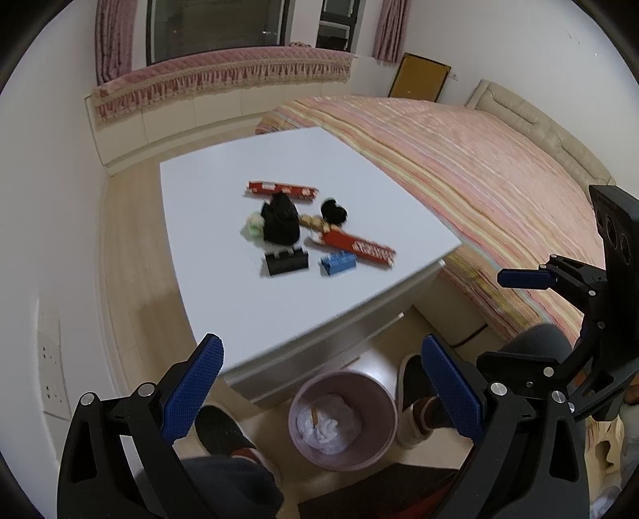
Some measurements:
What's the depth of the pink bin at pixel (344,419) in this frame, in centimetres? Answer in JSON.
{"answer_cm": 54.7}
Measure how far the pink bin at pixel (344,419) and the striped cover at pixel (479,168) are from each other. Use centimetres. Answer in JSON.
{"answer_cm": 91.5}
What's the straight distance from point (375,140) over to the blue brick at pixel (338,262), in centimetres? Answer in JSON.
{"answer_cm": 60.3}
What's the depth of point (347,68) in this frame, in centimetres? Answer in JSON.
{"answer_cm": 152.0}
How far is the crumpled black bag at pixel (280,220) from me, looking through this camera, in centimetres? Answer in JSON.
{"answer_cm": 24.4}
distance from the black brick at pixel (286,262) to the crumpled black bag at pixel (280,220), in centimetres? Answer in JSON.
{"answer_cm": 4.4}
What is the direct line distance between point (315,447) and point (291,270), in centimetres? Answer in JSON.
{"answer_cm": 50.0}
does the camera sit more than 51 cm from the blue brick at pixel (338,262)
Answer in JSON.
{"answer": false}
